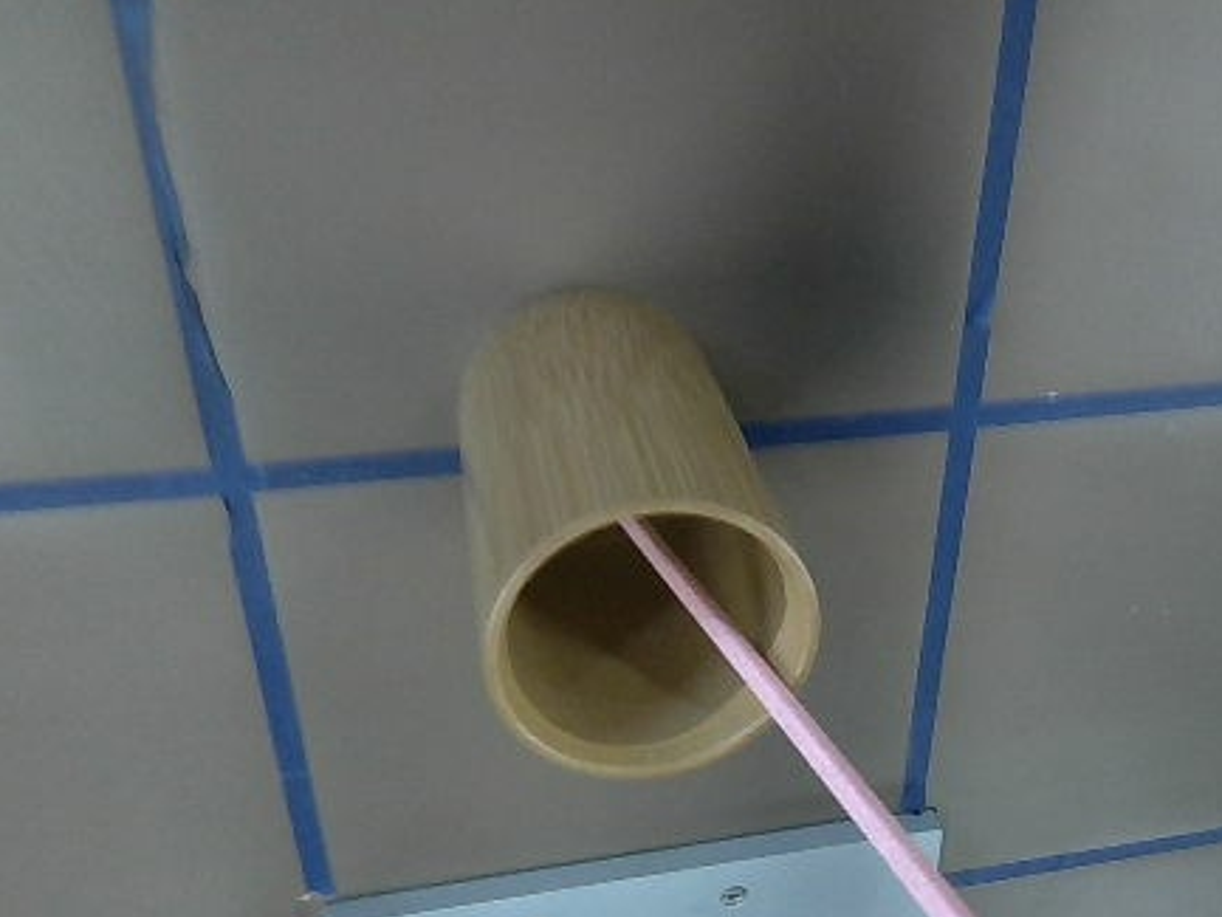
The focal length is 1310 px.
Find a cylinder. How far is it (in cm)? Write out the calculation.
Position in the image: (596, 416)
Edges: (477, 602), (754, 469)
Span in the image = √((754 − 477)² + (602 − 469)²) = 307 px
Physical span ≈ 7.5 cm
Distance = focal length × physical span / span in the image = 1310 × 7.5 / 307 = 32.0 cm
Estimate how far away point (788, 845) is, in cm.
54.1
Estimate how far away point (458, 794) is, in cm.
49.0
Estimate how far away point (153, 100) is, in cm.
33.5
